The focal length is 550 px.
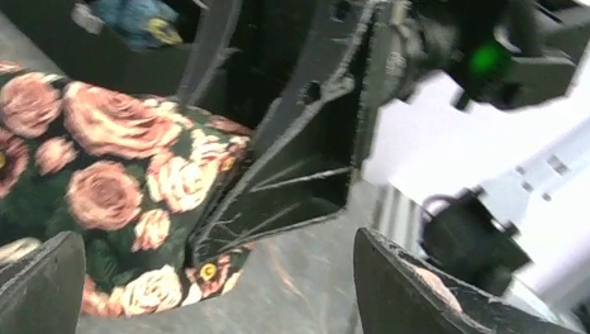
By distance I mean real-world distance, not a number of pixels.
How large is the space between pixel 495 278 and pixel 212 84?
0.36 meters

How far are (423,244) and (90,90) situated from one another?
1.403 ft

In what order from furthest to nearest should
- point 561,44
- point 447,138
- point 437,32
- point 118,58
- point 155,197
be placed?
point 447,138 > point 118,58 > point 561,44 > point 437,32 > point 155,197

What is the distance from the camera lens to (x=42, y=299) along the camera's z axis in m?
0.11

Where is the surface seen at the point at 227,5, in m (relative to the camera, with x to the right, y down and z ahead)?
(-0.030, -0.071, 0.240)

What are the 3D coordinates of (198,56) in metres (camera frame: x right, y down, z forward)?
(-0.044, -0.050, 0.244)

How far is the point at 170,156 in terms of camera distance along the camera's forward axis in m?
0.18

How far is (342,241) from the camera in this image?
641mm

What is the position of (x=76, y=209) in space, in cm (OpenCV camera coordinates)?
(-7.1, 1.4, 17.0)

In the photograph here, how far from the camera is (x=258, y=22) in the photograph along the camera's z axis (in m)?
0.25

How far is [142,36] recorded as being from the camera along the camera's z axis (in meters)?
0.54

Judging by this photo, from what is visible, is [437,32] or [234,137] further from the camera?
[437,32]

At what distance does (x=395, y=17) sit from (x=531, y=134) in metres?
0.64

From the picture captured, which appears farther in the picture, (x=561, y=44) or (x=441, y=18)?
(x=561, y=44)

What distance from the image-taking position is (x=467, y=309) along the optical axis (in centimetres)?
9.4

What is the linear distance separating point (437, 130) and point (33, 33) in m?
0.56

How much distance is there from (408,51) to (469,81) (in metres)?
0.06

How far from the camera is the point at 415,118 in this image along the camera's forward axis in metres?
0.82

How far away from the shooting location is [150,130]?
0.18 m

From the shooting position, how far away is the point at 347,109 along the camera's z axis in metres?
0.23

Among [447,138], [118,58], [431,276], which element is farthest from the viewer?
[447,138]

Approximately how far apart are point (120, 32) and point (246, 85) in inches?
12.96

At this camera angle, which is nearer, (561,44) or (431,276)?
(431,276)
